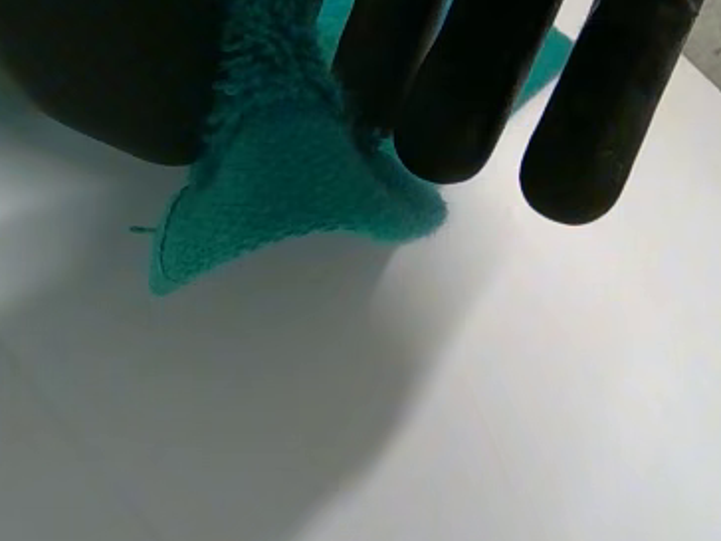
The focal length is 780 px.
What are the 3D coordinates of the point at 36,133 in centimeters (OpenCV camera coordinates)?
(-7.6, -3.2, 17.8)

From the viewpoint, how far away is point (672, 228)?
0.350 m

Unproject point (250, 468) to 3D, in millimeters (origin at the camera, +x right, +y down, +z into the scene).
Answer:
(-22, 40, 161)

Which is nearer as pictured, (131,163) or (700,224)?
(131,163)

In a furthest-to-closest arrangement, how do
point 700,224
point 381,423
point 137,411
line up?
point 700,224 > point 381,423 > point 137,411

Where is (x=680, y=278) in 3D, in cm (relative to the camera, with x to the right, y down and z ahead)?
(13.0, 0.3, 32.3)

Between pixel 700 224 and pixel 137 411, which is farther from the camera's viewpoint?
pixel 700 224

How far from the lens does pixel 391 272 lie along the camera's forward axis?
0.725 ft

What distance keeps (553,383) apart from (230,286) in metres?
0.104

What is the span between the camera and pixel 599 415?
0.781ft

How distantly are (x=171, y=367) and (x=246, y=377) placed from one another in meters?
0.018

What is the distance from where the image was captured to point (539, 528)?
0.198 meters

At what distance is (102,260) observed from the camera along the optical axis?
0.551ft

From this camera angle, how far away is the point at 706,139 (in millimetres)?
465

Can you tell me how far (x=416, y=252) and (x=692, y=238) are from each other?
180 millimetres

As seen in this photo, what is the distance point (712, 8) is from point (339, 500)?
0.509 m

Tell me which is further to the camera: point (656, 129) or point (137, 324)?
point (656, 129)

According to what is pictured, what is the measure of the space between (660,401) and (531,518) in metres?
0.087

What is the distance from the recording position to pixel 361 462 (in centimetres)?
17.8

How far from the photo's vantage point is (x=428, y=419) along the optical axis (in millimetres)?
197

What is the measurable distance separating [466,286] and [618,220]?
115 mm

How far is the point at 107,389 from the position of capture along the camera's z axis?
0.152 meters

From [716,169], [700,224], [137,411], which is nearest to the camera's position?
[137,411]
